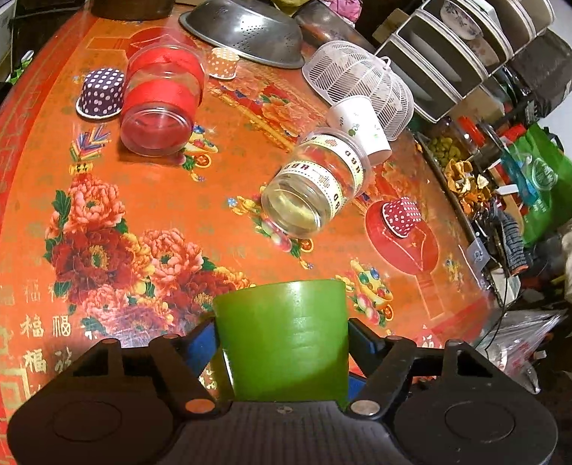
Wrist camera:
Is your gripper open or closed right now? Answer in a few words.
Closed around an object
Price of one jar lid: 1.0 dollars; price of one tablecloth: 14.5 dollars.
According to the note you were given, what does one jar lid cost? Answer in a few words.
1.0 dollars
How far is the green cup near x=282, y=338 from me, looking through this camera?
Around 108mm.
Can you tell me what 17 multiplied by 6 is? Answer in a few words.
It is 102
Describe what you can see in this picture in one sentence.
A flower-patterned table holds glass jars, small polka-dot items, a white basket and a metal colander, with a green container near the black gripper fingers and clutter on the right.
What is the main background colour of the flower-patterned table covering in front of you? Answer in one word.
Orange
